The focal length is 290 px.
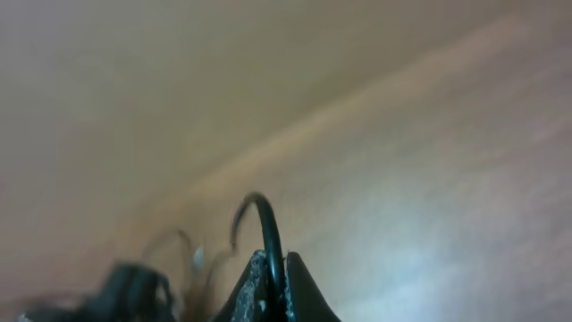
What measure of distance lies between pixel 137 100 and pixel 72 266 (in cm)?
53.0

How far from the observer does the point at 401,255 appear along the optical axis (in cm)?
42.8

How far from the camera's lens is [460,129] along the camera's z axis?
47.2 cm

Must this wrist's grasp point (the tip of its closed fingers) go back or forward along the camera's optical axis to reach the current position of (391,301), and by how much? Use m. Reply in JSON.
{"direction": "forward", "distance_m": 0.312}

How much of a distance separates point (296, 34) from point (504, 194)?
1.320 ft

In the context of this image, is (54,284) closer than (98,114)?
No

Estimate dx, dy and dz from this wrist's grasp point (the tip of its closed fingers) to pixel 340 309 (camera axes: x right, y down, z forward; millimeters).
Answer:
(86, 188, 336)

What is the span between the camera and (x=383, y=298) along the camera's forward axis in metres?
0.41

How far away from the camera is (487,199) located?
0.41 m

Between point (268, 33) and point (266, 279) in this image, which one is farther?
point (268, 33)

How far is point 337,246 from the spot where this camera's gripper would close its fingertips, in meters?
0.41

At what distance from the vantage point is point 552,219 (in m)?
0.37

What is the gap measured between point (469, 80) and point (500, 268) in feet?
1.02

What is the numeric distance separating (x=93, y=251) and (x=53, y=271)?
15.7 cm

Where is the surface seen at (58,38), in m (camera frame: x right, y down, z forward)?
(-0.333, -0.180, 0.426)

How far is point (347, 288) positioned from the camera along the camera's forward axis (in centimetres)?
44.0

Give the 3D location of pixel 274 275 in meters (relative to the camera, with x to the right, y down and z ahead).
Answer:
(-0.002, 0.031, 0.077)

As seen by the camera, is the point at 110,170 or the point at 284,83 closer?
the point at 284,83

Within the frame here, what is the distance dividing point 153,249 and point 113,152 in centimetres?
23.1

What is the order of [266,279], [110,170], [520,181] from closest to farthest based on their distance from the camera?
[266,279] < [520,181] < [110,170]

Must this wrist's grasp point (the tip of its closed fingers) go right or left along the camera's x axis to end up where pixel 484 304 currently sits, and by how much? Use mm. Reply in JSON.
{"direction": "right", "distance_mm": 254}

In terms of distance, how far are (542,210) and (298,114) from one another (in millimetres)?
432

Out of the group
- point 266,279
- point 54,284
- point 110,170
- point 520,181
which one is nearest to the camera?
point 266,279

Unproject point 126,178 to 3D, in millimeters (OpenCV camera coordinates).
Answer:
(-362, 43, 666)

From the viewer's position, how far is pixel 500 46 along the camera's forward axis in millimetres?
505

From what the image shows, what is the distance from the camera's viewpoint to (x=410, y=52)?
22.10 inches

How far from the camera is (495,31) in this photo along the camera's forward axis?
52.2 cm
